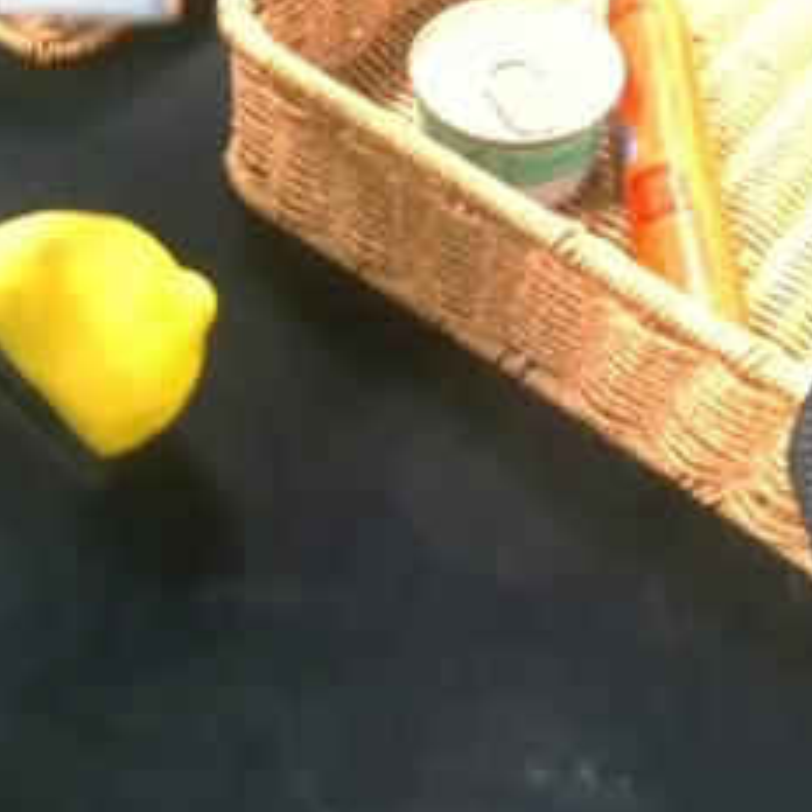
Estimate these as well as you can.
The range from the camera to the lemon is 10.8 inches.
The true width of the lemon is 2.6 inches.
